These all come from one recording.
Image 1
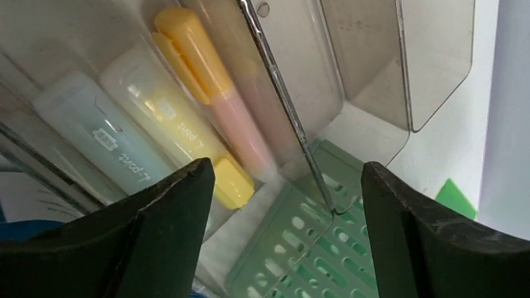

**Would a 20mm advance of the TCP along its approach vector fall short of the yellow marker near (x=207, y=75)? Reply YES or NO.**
YES

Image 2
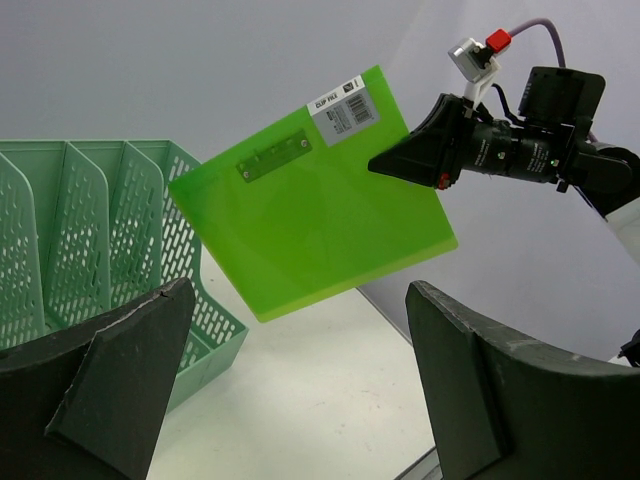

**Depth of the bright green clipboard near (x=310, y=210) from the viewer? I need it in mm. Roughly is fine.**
503mm

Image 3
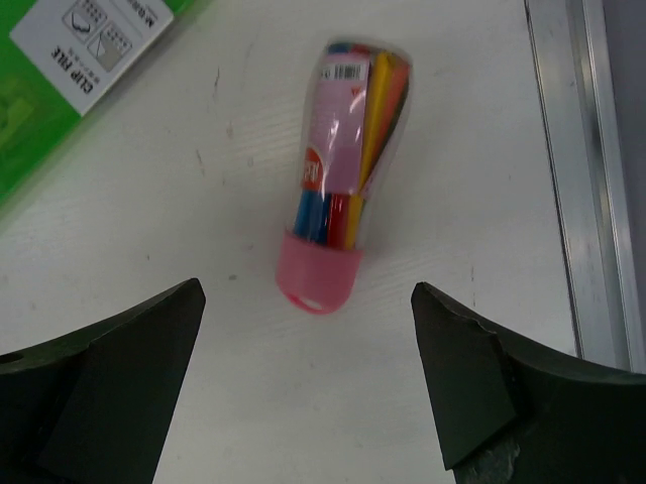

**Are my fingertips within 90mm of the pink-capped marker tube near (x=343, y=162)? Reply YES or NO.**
YES

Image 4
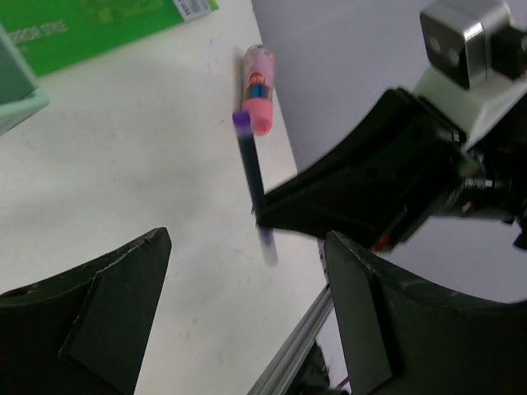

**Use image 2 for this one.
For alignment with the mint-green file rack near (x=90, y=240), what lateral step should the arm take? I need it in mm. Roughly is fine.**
267mm to the left

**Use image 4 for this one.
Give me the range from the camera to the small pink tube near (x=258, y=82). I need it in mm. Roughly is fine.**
438mm

